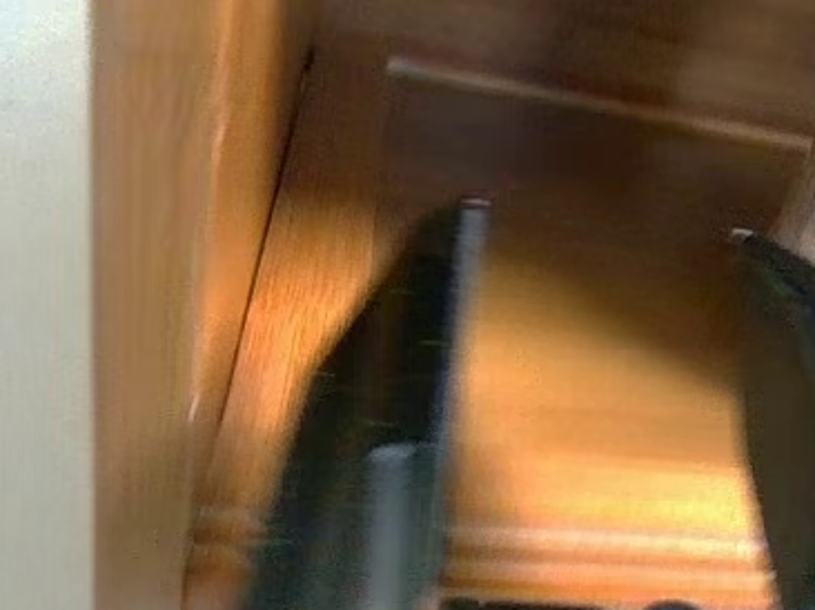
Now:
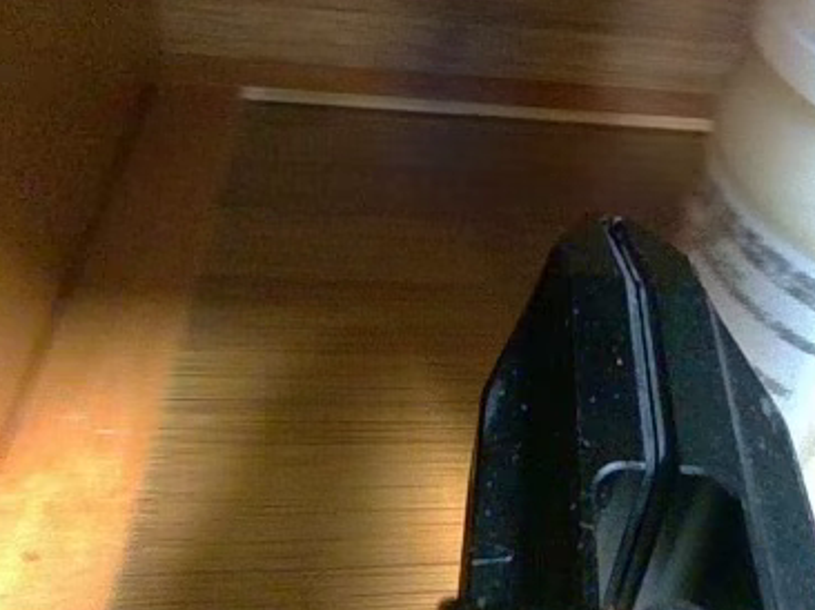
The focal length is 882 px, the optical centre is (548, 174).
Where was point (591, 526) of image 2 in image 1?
on the gripper
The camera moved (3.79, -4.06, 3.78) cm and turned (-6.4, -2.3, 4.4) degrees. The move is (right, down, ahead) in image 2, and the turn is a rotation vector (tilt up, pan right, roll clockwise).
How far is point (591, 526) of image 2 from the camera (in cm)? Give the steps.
Match in image 1: it moves with the camera, so can't triangulate
Estimated depth ≈ 6.7 cm
